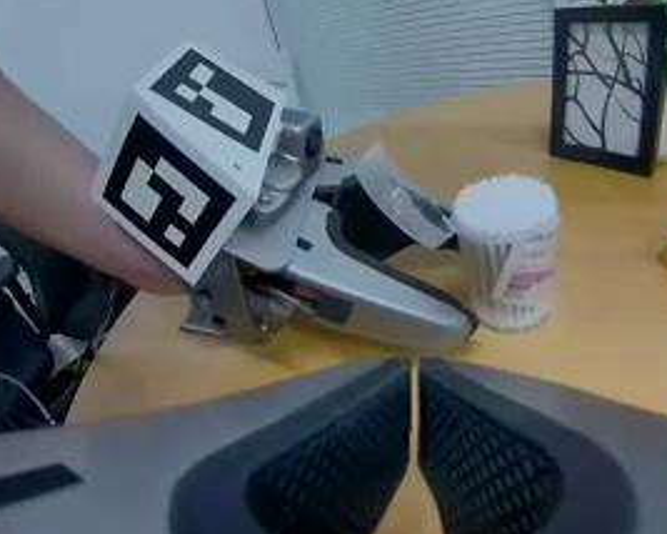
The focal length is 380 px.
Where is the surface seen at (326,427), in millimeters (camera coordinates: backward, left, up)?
(-79, 2, -33)

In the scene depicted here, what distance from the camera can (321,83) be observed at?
4.124ft

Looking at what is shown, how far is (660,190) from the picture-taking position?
0.789ft

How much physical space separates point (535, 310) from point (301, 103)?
139.0cm

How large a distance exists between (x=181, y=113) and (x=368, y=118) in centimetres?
115.3

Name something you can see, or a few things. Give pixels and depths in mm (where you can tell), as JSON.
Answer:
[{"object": "container", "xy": [508, 253], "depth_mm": 171}, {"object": "lid", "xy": [385, 200]}]

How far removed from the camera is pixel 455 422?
8.8 cm

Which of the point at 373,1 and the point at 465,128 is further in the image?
the point at 373,1

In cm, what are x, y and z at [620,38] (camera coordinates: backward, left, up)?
(-22.6, -24.6, 19.3)

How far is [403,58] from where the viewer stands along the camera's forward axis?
0.958 m

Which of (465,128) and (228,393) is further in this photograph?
(465,128)

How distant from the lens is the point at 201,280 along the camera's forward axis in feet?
0.617

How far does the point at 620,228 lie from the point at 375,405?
0.818ft

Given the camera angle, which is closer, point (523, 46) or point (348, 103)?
point (523, 46)

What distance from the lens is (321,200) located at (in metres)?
0.221

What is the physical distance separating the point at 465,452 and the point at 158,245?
0.497 ft

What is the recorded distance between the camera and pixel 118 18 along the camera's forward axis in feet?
3.722

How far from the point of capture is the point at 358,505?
0.092m
